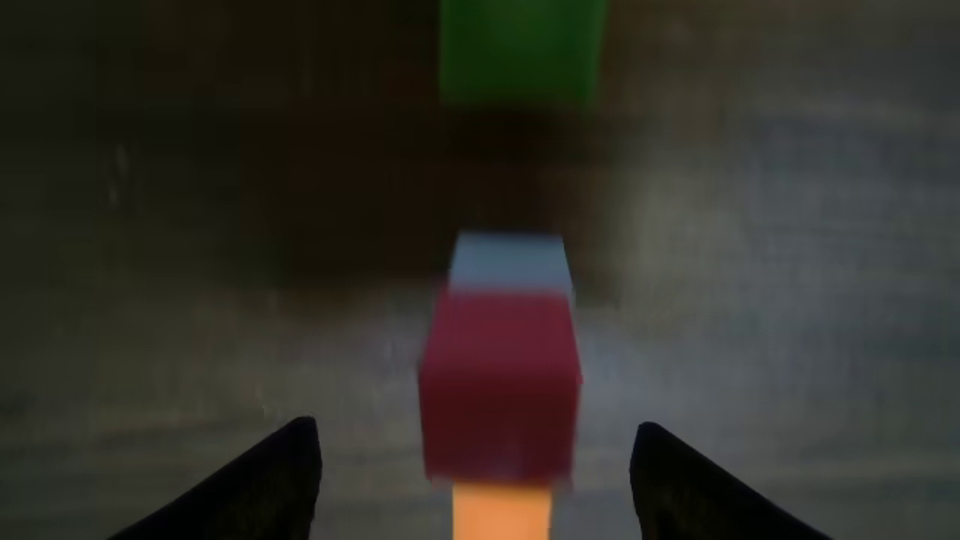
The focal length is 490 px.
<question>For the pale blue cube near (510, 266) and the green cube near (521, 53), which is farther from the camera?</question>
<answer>The pale blue cube.</answer>
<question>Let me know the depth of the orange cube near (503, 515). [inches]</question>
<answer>Roughly 4.8 inches.</answer>
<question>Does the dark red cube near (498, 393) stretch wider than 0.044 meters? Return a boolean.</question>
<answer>False</answer>
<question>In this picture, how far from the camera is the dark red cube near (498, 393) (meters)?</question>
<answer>Roughly 0.075 meters.</answer>
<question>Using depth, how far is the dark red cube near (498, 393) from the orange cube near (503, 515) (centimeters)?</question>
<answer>Roughly 6.3 centimeters.</answer>
